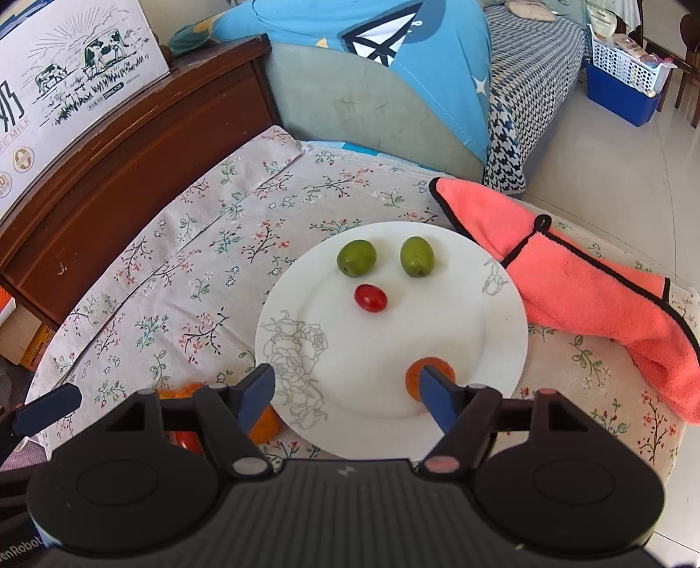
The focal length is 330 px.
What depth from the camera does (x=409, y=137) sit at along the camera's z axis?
1.178 ft

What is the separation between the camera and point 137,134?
29.6 cm

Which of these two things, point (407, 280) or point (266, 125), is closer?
point (407, 280)

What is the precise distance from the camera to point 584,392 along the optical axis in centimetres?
18.7

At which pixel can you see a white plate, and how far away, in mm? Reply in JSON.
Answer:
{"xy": [481, 341], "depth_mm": 222}

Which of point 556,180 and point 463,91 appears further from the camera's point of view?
point 556,180

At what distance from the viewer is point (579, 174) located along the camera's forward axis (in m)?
0.799

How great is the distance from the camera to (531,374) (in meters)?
0.207

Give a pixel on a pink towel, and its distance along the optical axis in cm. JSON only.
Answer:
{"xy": [591, 280], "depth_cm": 19.9}

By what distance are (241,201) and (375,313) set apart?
254 millimetres

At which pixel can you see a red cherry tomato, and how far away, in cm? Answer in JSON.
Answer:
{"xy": [371, 298], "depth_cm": 25.0}

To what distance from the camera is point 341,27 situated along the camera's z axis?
277 mm

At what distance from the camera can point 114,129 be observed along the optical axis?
0.854ft

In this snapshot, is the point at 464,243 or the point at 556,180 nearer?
the point at 464,243

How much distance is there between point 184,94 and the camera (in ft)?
1.014

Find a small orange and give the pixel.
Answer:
[414,373]

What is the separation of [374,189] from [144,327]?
0.302 meters

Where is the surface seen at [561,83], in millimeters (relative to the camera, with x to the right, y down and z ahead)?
(651, -638, 666)

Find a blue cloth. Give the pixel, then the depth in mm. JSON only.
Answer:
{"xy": [445, 69], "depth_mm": 259}

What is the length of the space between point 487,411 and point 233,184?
410 mm

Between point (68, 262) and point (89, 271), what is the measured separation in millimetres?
33

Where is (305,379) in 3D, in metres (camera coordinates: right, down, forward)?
(-0.030, 0.062, 0.230)
